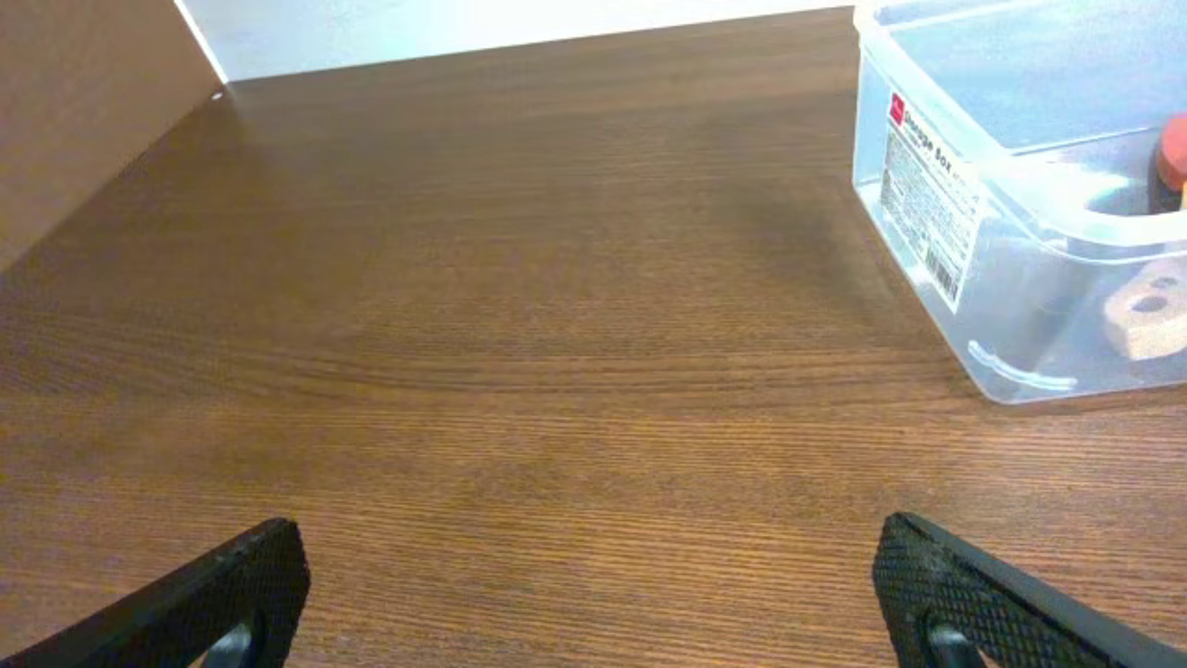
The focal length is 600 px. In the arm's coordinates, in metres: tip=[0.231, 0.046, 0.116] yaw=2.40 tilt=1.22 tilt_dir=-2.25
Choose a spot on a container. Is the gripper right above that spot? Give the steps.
Container: at (1024, 91)
Spot straight below the gripper: below the image
Offset right in the image ≈ 0.213 m
Offset up in the image ≈ 0.265 m
Image right, in the arm's axes = (cos(yaw), sin(yaw)) = (cos(2.40), sin(2.40)) = (-0.737, 0.675)
Image up, in the arm's axes = (-sin(yaw), cos(yaw)) = (-0.675, -0.737)
Move = offset right × image right + offset up × image up = 0.213 × (-0.737, 0.675) + 0.265 × (-0.675, -0.737) = (-0.336, -0.052) m
Goal = tip + move = (0.231, 0.046) + (-0.336, -0.052) = (-0.105, -0.006) m
Length of the move = √((-0.336)² + (-0.052)²) = 0.340 m
Lined up (within 0.02 m)? 0.340 ≥ 0.02, so no
